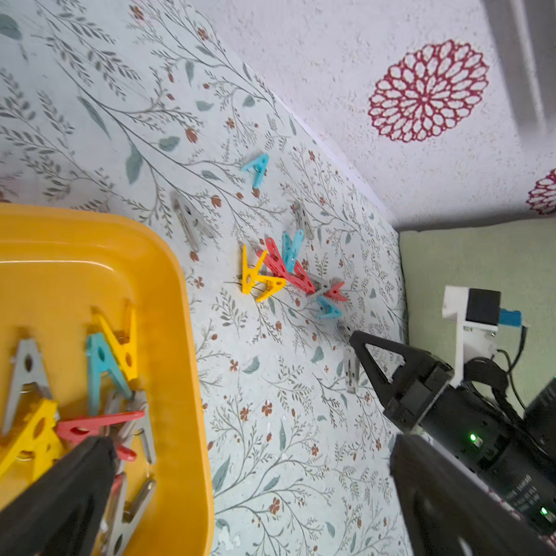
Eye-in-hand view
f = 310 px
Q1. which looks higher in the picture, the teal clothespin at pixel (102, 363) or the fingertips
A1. The teal clothespin at pixel (102, 363).

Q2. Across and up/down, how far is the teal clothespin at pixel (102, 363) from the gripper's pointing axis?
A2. Left by 11.9 cm and down by 7.3 cm.

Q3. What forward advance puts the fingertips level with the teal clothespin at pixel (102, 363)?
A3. 11.9 cm.

